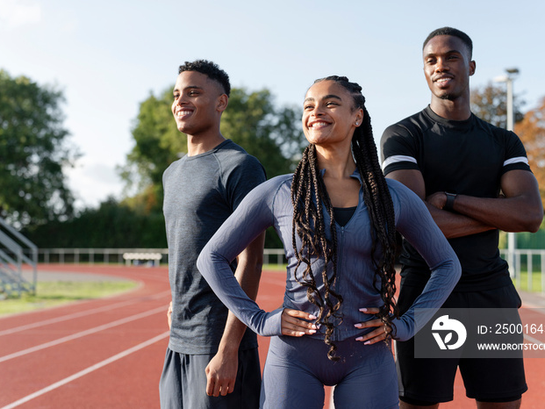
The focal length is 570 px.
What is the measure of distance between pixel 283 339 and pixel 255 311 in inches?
5.6

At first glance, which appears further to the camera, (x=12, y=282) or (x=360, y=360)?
(x=12, y=282)

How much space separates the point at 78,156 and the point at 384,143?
127ft

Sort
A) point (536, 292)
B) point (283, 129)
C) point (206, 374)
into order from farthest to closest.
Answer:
point (283, 129), point (536, 292), point (206, 374)

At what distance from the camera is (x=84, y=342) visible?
8461mm

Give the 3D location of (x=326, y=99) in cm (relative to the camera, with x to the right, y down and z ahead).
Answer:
(19, -37, 202)

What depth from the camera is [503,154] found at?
8.34 ft

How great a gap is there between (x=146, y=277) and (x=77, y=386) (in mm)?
16849

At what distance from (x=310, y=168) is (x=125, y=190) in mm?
45151

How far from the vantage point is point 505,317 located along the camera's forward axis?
2493 millimetres

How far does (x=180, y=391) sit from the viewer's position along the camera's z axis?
8.36 feet

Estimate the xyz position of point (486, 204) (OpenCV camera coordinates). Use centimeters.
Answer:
(91, 0, 240)

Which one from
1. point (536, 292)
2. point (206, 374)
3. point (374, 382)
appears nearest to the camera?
point (374, 382)

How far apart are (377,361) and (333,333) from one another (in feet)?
0.57

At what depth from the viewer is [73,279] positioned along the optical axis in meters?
22.0

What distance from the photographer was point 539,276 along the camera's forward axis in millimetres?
20386

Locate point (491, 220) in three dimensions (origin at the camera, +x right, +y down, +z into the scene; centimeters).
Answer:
(93, 7, 240)

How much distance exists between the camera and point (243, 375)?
2.46 m

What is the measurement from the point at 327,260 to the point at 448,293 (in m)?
0.46

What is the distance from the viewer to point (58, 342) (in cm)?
849

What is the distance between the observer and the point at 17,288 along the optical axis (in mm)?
15428

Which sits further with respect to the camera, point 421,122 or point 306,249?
point 421,122

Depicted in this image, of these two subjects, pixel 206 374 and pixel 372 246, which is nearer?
pixel 372 246
